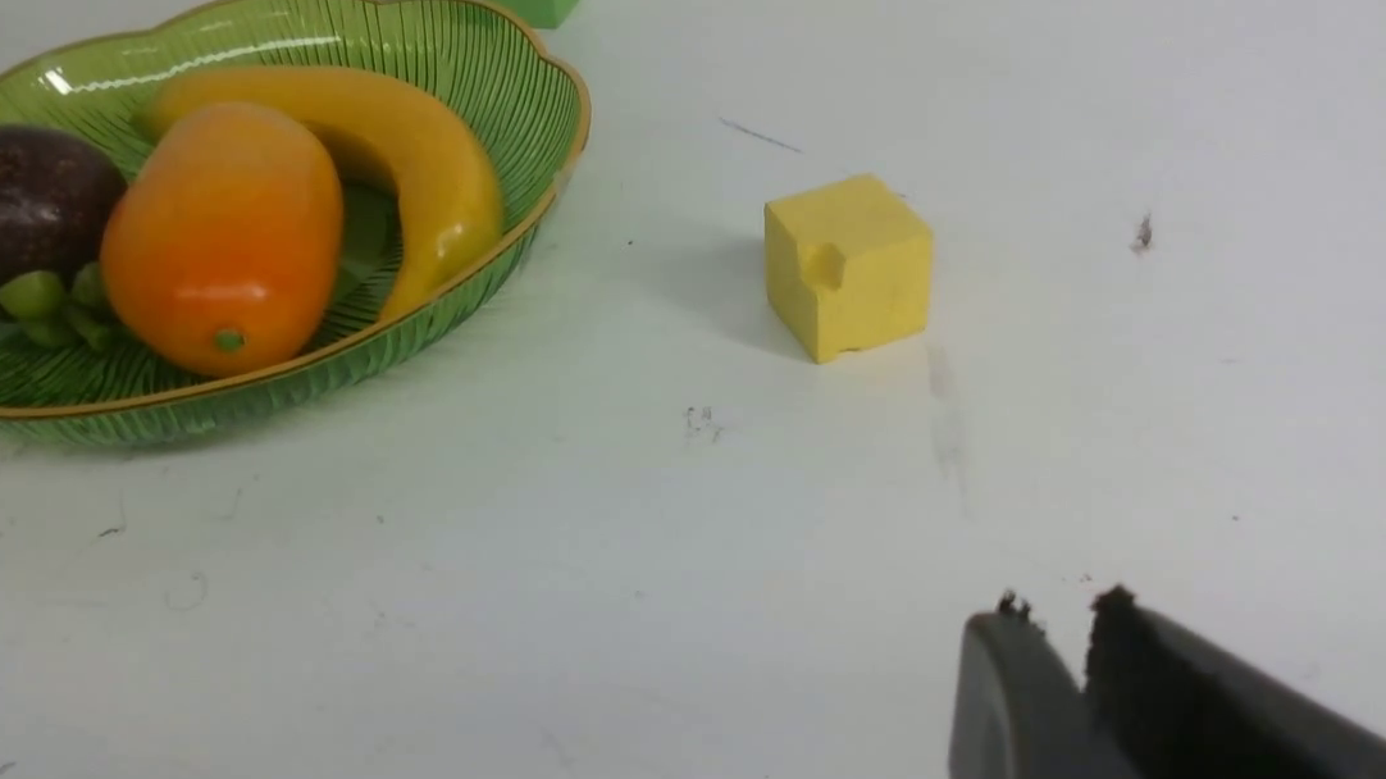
Q: What does the yellow cube measure across?
A: Around 5.1 cm across.
Q: What distance separates the yellow cube from the camera?
A: Estimated at 30.7 cm.
